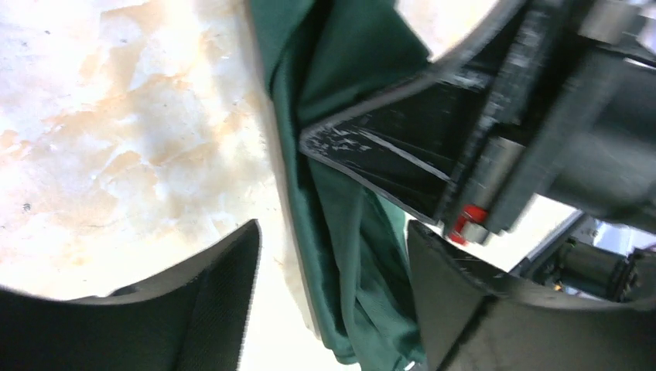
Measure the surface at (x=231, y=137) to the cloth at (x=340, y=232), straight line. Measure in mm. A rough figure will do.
About 79 mm.
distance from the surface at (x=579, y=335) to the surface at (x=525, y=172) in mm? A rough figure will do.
About 77 mm.
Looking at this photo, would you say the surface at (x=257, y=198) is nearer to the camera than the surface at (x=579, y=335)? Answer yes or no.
No.
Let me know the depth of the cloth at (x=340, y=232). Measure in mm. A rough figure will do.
About 193 mm.
